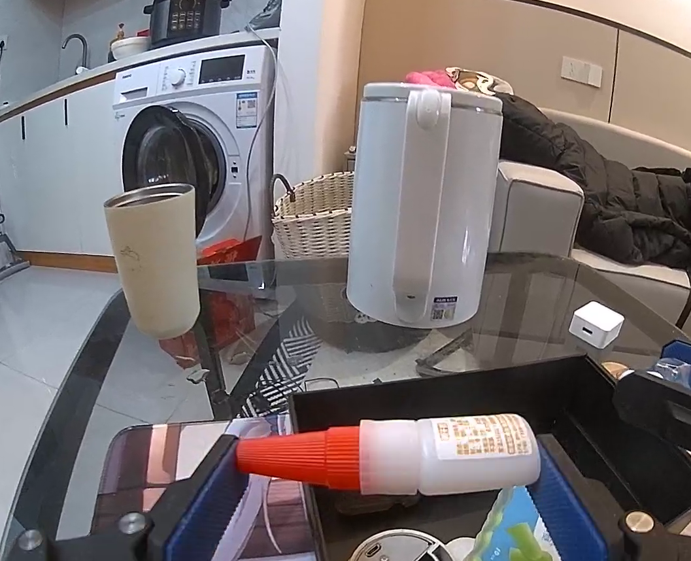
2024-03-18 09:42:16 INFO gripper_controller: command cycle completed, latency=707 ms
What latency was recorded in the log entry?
The recorded latency was 707 ms.
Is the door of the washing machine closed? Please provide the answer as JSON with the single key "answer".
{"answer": "no"}
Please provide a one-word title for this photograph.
Gripping
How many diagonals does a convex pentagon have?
A convex pentagon has five diagonals.
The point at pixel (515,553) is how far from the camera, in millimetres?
138 mm
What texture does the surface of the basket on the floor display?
The basket displays a woven texture.
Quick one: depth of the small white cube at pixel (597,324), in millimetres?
342 mm
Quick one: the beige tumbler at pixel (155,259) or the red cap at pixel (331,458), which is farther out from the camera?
The beige tumbler
